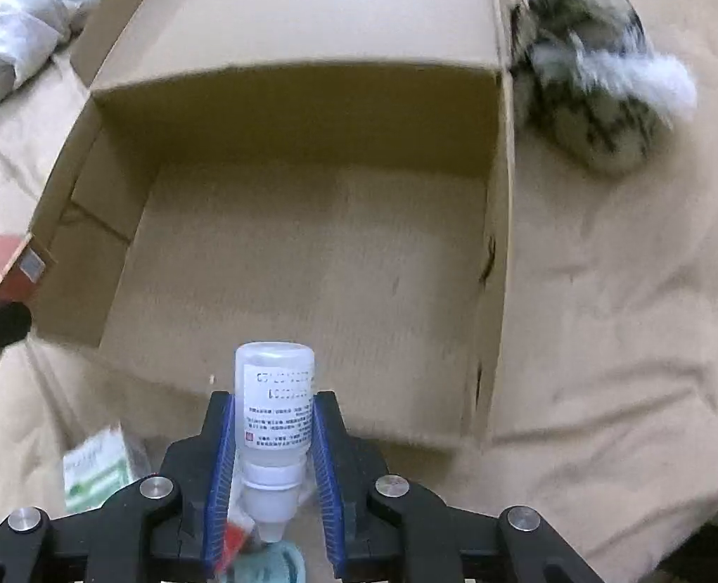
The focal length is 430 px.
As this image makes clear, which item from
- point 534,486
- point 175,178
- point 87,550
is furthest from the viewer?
point 175,178

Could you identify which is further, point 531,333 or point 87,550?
point 531,333

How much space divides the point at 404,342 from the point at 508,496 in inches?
4.52

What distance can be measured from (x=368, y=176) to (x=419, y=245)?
6.2 cm

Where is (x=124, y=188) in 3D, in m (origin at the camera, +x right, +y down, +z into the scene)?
(-0.176, -0.080, 0.285)

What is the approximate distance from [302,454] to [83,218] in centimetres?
24.4

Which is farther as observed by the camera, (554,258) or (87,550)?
(554,258)

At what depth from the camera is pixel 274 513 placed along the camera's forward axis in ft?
0.36

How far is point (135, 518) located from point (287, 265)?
23.1cm

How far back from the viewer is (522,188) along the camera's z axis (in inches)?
11.21

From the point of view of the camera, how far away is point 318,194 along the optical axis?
294 millimetres

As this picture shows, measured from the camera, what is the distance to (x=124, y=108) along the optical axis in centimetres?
24.4

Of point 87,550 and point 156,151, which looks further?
point 156,151

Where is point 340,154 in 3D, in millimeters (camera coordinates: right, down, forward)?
(-10, -93, 283)

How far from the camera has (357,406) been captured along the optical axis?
0.25 meters

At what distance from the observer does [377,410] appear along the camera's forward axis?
0.25 meters

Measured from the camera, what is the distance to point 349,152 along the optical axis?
27.8 centimetres

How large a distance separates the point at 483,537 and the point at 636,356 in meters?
0.22

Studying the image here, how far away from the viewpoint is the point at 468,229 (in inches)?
10.71

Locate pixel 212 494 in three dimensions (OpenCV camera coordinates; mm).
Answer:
(-27, 40, 74)

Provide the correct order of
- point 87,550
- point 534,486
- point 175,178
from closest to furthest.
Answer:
1. point 87,550
2. point 534,486
3. point 175,178

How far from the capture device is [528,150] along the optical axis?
0.943 feet
